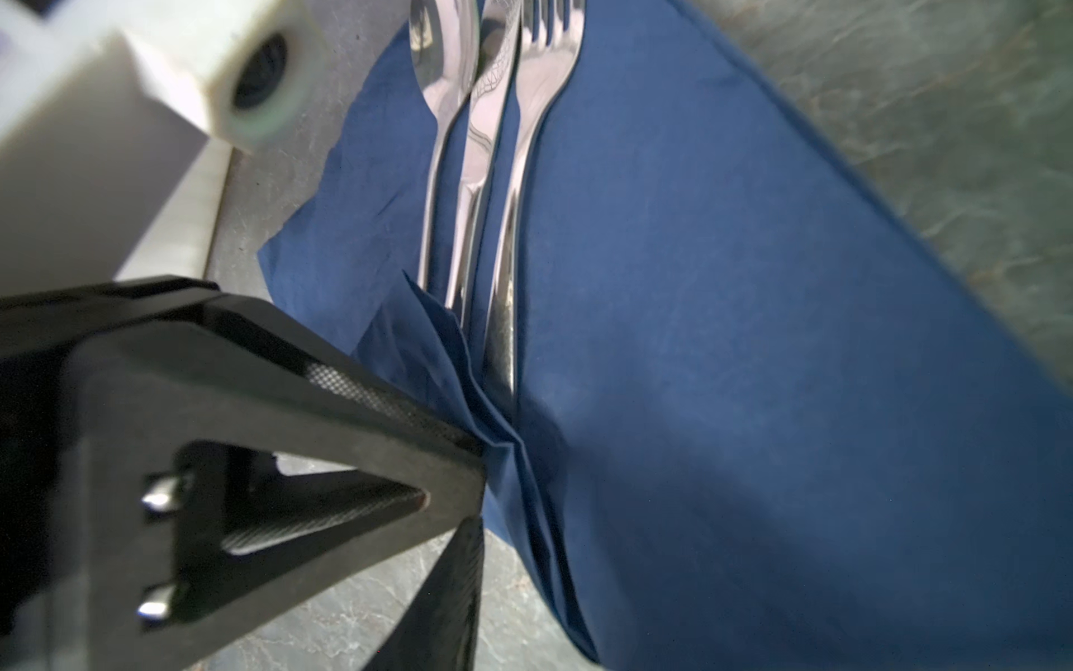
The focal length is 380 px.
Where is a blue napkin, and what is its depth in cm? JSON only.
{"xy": [780, 469], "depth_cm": 7.9}
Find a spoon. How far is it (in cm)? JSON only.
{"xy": [441, 80], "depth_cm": 13.5}
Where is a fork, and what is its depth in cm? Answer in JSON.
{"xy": [545, 57], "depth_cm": 11.3}
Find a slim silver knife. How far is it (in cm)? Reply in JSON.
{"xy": [504, 43], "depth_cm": 12.2}
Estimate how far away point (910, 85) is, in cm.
7.1
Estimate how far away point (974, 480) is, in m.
0.06
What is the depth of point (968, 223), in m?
0.07
